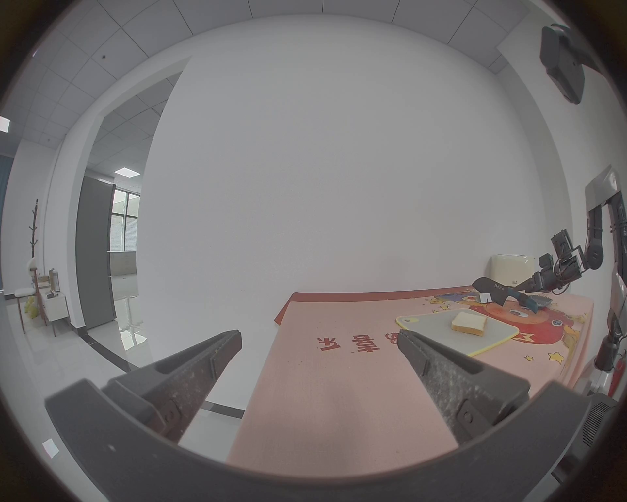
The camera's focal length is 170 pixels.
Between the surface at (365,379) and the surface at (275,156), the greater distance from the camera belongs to the surface at (275,156).
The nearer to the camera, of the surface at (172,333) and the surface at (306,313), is the surface at (306,313).
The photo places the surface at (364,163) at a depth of 0.639 metres.
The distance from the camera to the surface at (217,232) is 0.632 metres.
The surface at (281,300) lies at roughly 0.644 metres from the camera.
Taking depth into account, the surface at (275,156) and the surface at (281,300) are 0.581 metres apart.
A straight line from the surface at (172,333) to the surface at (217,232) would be 0.583 metres long.
